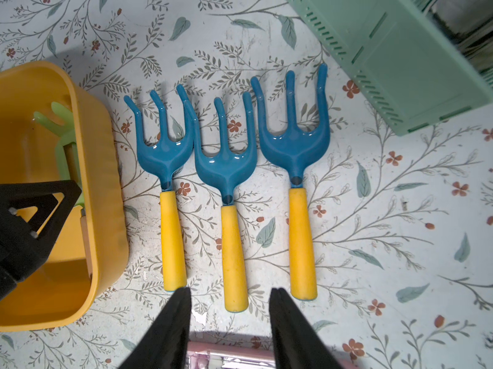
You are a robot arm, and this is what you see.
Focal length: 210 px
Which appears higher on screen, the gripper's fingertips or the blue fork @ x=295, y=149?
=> the blue fork @ x=295, y=149
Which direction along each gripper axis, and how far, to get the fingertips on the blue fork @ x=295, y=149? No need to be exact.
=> right 2 inches; up 1 inch; forward 6 inches
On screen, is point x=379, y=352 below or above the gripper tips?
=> below
